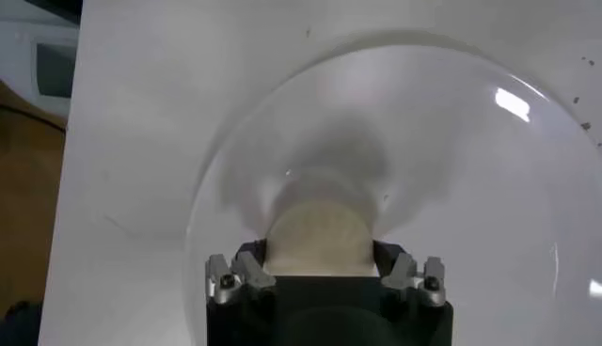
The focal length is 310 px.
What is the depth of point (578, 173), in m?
0.231
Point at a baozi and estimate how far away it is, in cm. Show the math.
Pixel: (319, 230)
Endpoints: (266, 238), (372, 238)
Size in pixels = 372 − 266 = 106 px
Actual size ≈ 7.9 cm
Distance = focal length × actual size / size in pixels = 310 × 7.9 / 106 = 23.1 cm
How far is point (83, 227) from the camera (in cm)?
24.0
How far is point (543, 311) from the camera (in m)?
0.241
